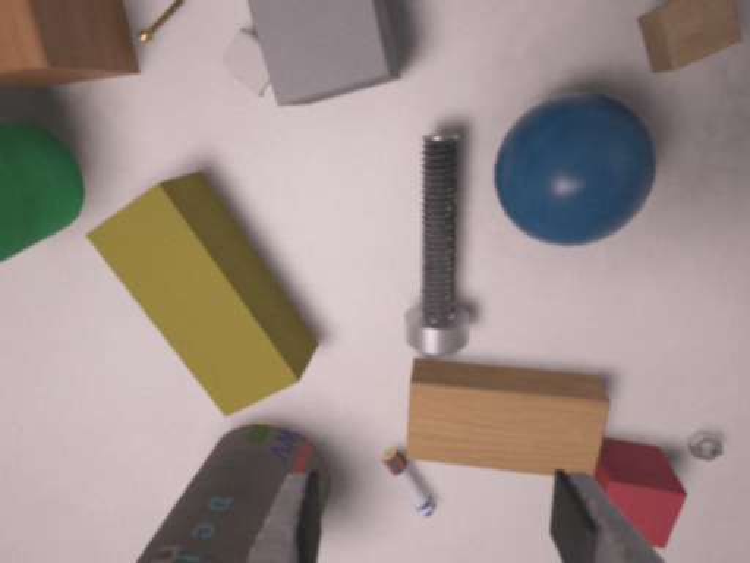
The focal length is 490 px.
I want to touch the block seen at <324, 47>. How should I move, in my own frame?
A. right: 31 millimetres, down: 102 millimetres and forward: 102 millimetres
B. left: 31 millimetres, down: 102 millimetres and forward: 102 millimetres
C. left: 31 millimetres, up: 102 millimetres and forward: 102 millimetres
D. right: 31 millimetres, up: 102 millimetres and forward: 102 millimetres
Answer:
C. left: 31 millimetres, up: 102 millimetres and forward: 102 millimetres
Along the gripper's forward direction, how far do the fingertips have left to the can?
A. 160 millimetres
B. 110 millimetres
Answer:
B. 110 millimetres
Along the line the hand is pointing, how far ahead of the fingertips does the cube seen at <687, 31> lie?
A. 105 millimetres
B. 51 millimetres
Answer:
A. 105 millimetres
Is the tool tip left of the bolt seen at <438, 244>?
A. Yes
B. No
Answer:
A. Yes
